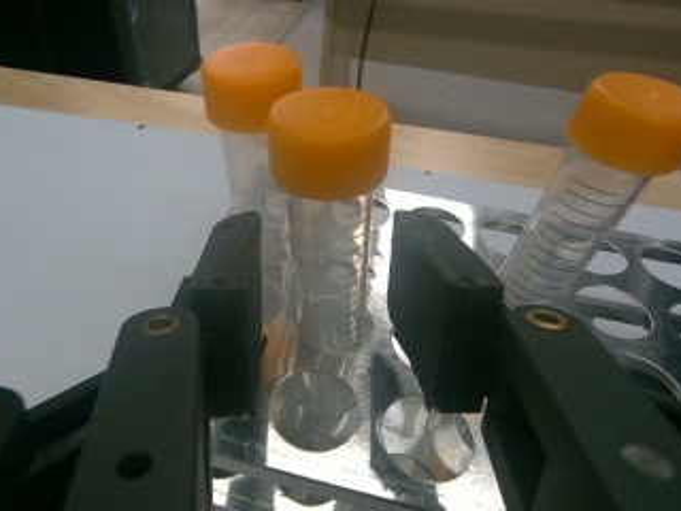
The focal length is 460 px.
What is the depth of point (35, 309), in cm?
20.7
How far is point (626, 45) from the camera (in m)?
1.171
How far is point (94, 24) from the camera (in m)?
1.267
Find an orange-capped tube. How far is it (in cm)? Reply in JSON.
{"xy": [328, 122], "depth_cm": 7.4}
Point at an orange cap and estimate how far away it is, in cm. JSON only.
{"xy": [639, 120], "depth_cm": 8.1}
